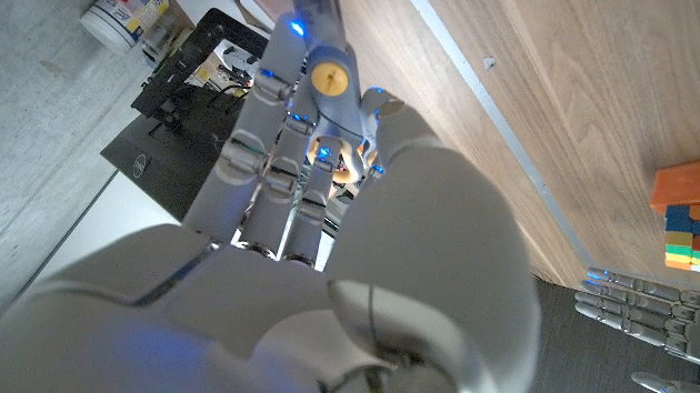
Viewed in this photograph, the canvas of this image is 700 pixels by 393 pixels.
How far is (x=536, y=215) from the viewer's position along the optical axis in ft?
2.05

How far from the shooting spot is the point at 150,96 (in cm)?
61.2

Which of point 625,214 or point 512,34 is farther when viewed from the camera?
point 625,214

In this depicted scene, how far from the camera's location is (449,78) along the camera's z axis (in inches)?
16.10

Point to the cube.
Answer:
(680,215)

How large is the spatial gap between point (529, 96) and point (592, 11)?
0.384 ft

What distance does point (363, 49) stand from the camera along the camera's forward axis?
448 millimetres

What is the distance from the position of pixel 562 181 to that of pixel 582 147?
0.10 m

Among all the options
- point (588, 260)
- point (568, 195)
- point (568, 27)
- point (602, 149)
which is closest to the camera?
point (568, 27)

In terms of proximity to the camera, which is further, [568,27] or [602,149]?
[602,149]

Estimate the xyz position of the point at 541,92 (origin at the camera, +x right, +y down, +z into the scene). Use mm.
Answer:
(267, -133, 354)

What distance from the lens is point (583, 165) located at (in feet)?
1.39

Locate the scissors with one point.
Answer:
[325,78]

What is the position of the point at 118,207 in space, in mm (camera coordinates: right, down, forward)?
(-1715, 73, 1770)

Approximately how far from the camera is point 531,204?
0.60 m

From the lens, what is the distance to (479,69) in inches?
14.54

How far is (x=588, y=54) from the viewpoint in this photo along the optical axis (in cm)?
28.8

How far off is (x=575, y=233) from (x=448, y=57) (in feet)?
1.75

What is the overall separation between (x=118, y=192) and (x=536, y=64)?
7.952 ft
